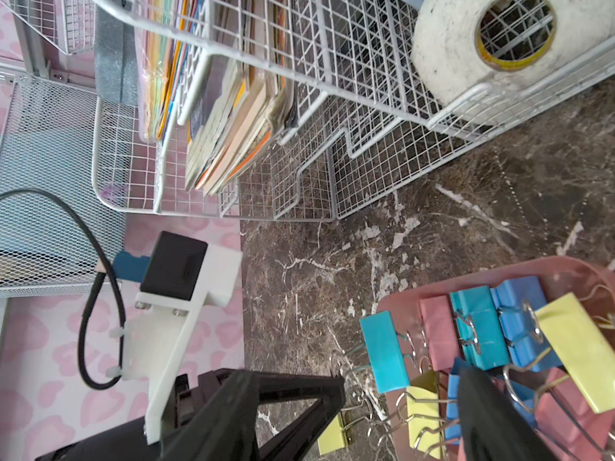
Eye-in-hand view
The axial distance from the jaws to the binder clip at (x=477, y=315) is 0.109m.
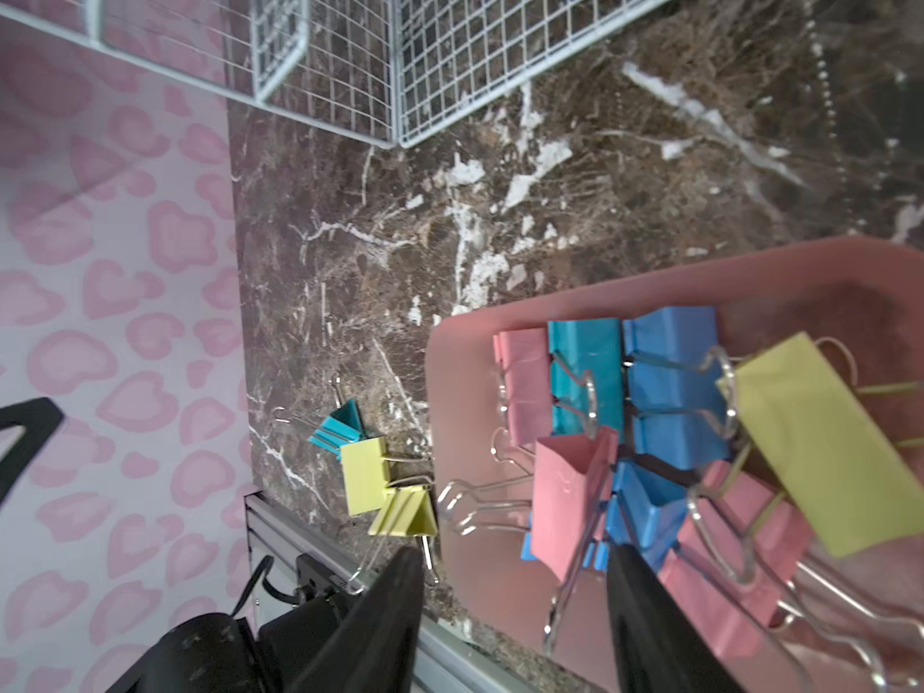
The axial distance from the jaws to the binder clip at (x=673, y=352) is 0.056m.
